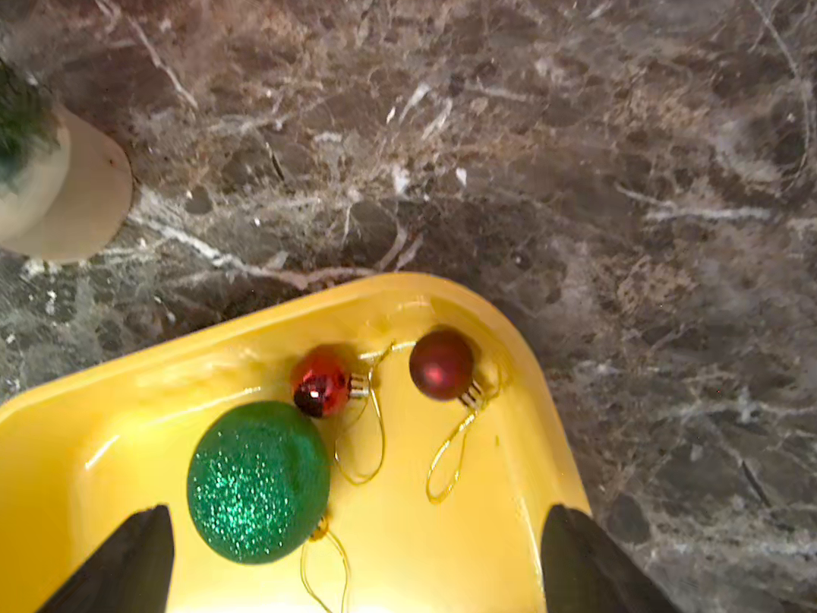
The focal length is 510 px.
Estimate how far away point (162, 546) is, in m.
0.091
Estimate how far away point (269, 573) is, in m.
0.229
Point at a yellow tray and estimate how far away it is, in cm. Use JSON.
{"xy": [77, 457], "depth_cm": 25.5}
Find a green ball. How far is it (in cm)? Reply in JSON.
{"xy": [259, 483], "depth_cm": 19.0}
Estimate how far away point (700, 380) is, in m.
0.211
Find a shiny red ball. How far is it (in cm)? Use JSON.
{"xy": [441, 362], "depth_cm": 21.0}
